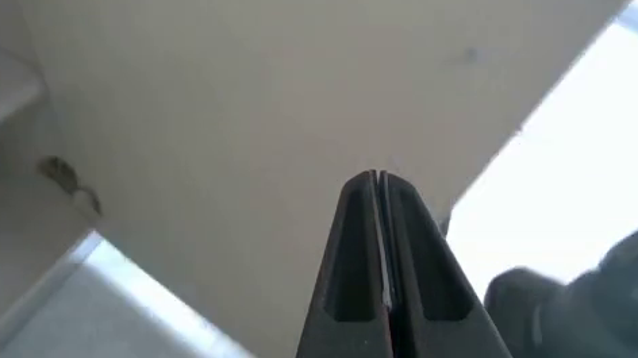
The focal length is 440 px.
the spot at (x=35, y=327) z-depth (mm)	655
camera depth of the spot at (x=154, y=343) (mm)	683
the spot at (x=16, y=347) depth from viewpoint (mm)	631
est. distance the spot at (x=84, y=287) to the spot at (x=76, y=322) (mm)	57
lens-to-spot at (x=137, y=341) distance (mm)	679
viewer distance to the spot at (x=76, y=322) (mm)	674
range to the spot at (x=84, y=287) (mm)	708
